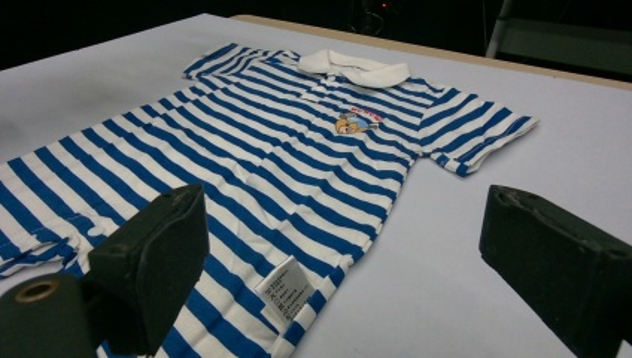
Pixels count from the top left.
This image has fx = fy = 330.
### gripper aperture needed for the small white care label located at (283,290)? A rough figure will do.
27 mm

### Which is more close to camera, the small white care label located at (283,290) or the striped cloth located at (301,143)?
the small white care label

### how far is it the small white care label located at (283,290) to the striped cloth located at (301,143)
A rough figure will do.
147 mm

